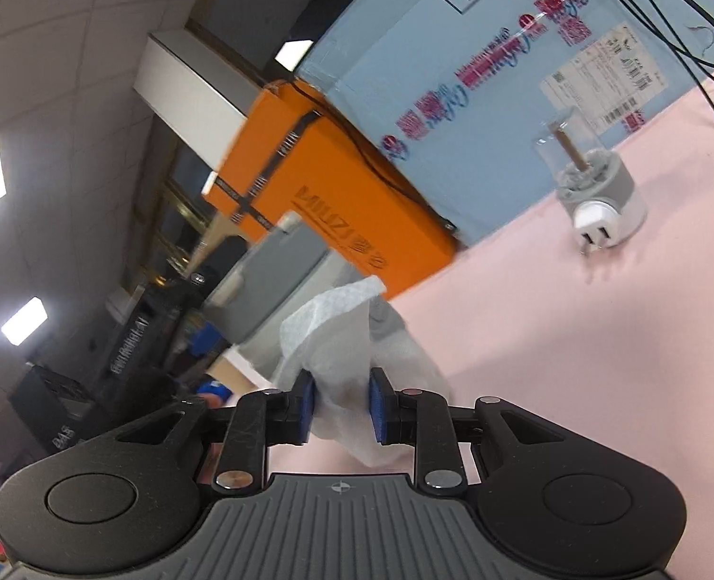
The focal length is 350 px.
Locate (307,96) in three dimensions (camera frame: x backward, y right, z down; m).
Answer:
(-0.354, -0.053, -0.217)

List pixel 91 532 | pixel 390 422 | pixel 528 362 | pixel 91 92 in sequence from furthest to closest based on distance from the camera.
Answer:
1. pixel 91 92
2. pixel 528 362
3. pixel 390 422
4. pixel 91 532

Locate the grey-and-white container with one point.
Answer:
[273,278]

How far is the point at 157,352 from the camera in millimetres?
161

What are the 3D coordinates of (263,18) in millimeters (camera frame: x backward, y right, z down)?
(-2482, -818, -2513)

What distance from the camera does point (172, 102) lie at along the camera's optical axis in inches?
74.89

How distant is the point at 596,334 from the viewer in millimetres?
155

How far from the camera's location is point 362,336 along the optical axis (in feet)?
0.426

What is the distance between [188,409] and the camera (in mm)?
80

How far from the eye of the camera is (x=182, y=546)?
3.7 cm

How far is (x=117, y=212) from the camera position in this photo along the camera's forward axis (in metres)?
3.197

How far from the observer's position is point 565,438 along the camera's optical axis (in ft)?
0.209

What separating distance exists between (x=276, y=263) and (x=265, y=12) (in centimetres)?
345.6

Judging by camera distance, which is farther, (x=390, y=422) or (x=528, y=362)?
(x=528, y=362)

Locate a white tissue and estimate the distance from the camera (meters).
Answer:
(337, 335), 0.129 meters

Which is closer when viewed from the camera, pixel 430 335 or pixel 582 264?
pixel 582 264

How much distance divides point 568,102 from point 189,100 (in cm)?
229.5

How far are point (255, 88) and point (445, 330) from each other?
2314mm

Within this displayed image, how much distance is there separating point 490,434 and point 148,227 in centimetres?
434.5
